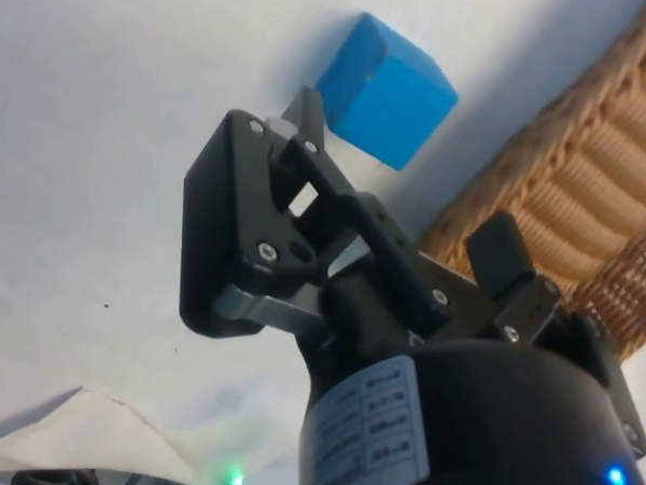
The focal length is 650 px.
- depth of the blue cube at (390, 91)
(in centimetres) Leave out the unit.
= 32.5
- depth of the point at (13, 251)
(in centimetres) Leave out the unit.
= 41.0
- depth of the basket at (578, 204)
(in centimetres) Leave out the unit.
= 43.7
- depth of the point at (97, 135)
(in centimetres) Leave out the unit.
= 37.0
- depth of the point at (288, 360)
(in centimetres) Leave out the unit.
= 51.2
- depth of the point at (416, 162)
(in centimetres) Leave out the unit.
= 41.4
